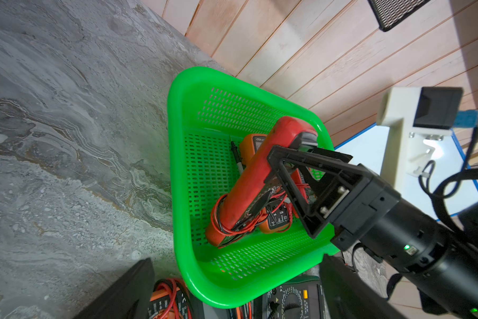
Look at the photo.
The hand is nearer to either the whiteboard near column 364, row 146 or the green basket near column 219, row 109, and that one is the green basket.
